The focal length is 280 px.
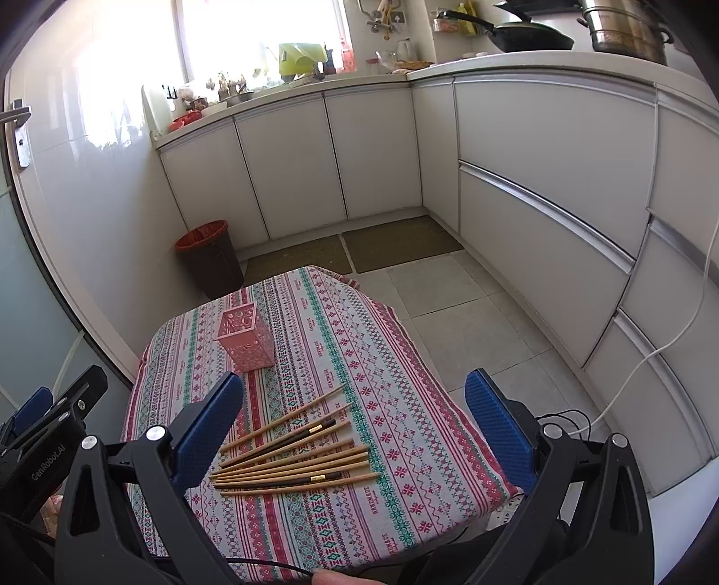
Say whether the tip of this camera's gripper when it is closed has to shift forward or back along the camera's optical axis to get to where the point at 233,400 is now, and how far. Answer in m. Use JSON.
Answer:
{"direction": "back", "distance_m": 0.029}

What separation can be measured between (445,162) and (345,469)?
1.093m

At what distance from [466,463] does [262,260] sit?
1.283 m

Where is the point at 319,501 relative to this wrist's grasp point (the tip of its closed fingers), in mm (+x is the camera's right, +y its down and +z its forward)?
(-47, 230, 161)

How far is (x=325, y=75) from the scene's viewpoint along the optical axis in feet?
4.166

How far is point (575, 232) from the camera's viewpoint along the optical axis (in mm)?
460

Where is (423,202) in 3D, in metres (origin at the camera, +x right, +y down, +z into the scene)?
(0.360, -0.496, 1.358)

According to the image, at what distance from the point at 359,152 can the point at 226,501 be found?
1310 mm

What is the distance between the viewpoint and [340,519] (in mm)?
268

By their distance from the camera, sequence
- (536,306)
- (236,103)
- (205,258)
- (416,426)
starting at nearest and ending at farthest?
1. (416,426)
2. (536,306)
3. (205,258)
4. (236,103)

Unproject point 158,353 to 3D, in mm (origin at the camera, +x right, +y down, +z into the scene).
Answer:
(-490, 140, 556)

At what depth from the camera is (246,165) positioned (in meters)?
1.081

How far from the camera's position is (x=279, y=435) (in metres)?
0.377

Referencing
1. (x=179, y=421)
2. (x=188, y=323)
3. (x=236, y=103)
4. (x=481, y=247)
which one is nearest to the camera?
(x=179, y=421)

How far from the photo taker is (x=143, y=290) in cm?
76.7

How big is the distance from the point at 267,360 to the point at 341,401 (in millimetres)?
160

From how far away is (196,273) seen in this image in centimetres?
106.6

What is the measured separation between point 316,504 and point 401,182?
1.333m

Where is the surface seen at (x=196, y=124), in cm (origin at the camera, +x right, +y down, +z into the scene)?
(-69.2, -75.4, 88.9)

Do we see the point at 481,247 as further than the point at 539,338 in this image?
Yes

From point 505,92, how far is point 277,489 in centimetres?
96.1

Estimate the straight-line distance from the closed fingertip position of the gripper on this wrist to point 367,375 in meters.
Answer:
0.327

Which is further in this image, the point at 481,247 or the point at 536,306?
the point at 481,247

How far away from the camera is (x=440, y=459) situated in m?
0.310

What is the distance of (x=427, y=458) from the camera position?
0.316 m

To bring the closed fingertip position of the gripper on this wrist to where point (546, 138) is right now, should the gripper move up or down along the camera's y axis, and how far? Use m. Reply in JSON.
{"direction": "up", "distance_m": 0.403}

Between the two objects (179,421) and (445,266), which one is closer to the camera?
(179,421)
